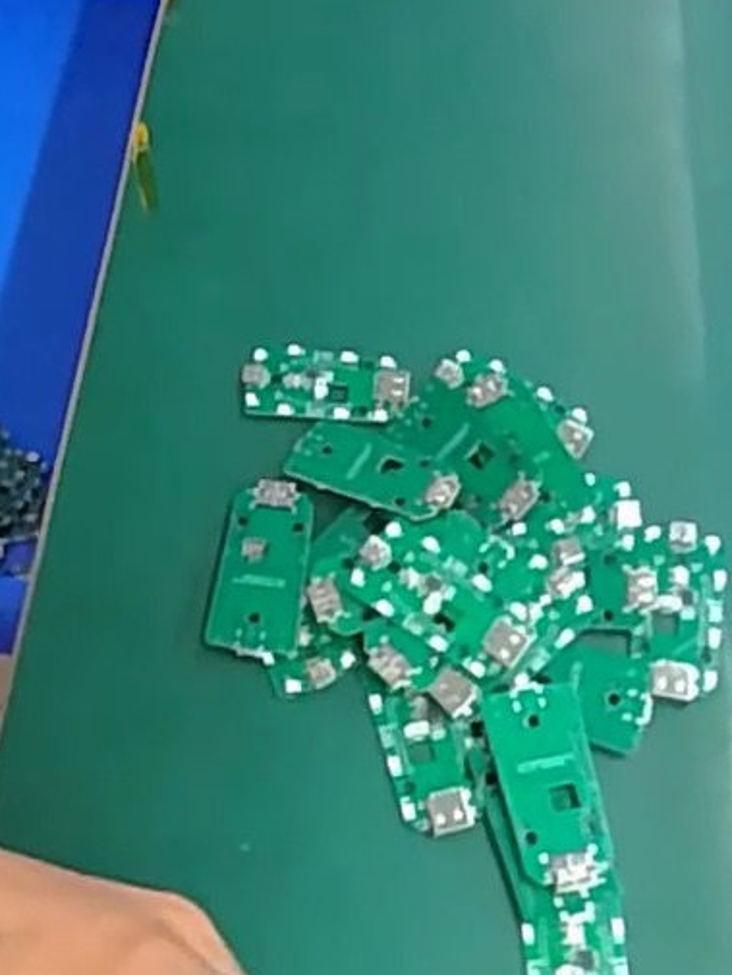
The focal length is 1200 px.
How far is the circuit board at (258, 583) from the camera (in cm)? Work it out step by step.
Opposite edges: (279, 479), (245, 658)
True span: about 6.6 cm
Span in the image = sqrt((279 - 245)^2 + (658 - 479)^2) = 182 px
Depth = focal length * true span / span in the image = 1200 * 6.6 / 182 = 43.5 cm
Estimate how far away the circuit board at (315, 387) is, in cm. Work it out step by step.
Opposite edges: (239, 379), (412, 387)
True span: about 6.8 cm
Span in the image = sqrt((412 - 239)^2 + (387 - 379)^2) = 173 px
Depth = focal length * true span / span in the image = 1200 * 6.8 / 173 = 47.2 cm
